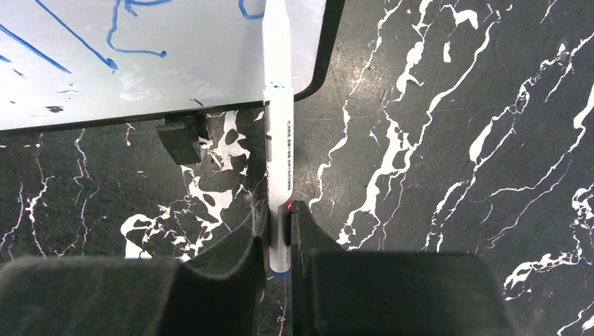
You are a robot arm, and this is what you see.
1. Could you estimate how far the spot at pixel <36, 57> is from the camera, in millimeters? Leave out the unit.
92
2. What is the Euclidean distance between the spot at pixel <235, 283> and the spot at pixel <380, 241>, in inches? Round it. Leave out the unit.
7
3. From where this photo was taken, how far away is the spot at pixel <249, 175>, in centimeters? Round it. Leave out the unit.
19
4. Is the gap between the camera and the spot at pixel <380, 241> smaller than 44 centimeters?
Yes
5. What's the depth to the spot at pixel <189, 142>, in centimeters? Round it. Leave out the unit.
14
